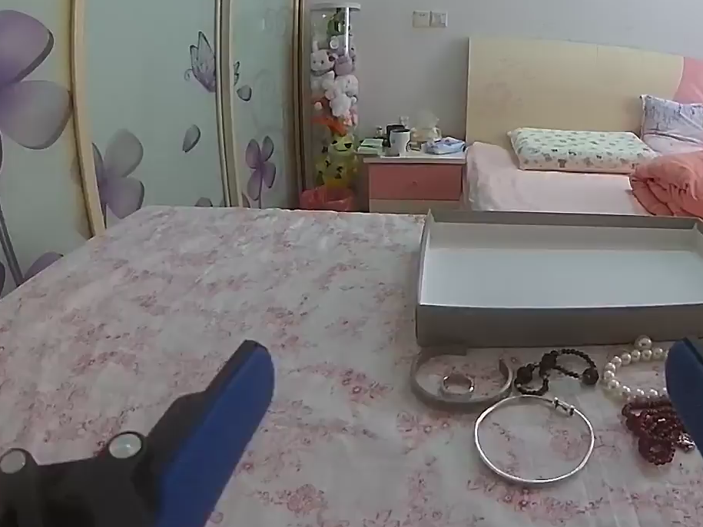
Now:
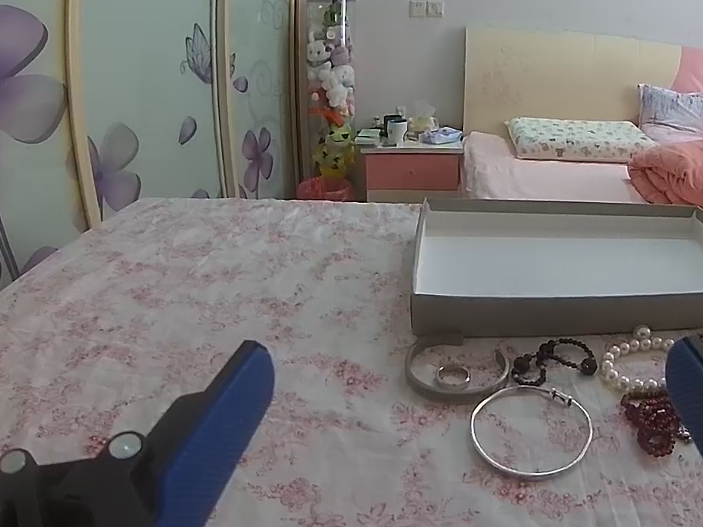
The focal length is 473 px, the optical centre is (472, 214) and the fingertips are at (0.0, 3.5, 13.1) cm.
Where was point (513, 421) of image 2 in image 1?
[516, 430]
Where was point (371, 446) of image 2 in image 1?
[376, 454]
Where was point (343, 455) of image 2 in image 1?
[348, 463]
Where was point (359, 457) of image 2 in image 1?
[365, 464]
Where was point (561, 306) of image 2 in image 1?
[563, 317]
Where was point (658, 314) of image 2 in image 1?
[659, 325]
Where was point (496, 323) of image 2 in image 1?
[500, 333]
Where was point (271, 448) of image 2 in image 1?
[278, 455]
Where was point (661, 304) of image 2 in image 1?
[662, 315]
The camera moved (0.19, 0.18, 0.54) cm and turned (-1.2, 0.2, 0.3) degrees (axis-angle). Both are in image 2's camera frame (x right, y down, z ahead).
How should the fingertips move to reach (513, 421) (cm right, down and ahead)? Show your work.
Match in image 1: (516, 430)
Lens distortion: too large to triangulate
Depth by eye ≈ 25.3 cm
Right of the camera ≈ 2.4 cm
Down from the camera ≈ 12.0 cm
Offset = (right, down, depth) - fingertips = (2.4, 12.0, 25.3) - (0.0, 3.5, 13.1) = (2.4, 8.5, 12.2) cm
Between the fingers? no
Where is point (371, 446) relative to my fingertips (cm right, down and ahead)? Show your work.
Match in image 1: (376, 454)
Lens distortion: too large to triangulate
Depth by eye ≈ 23.0 cm
Right of the camera ≈ -5.5 cm
Down from the camera ≈ 12.6 cm
Offset = (right, down, depth) - fingertips = (-5.5, 12.6, 23.0) - (0.0, 3.5, 13.1) = (-5.5, 9.1, 9.9) cm
Between the fingers? no
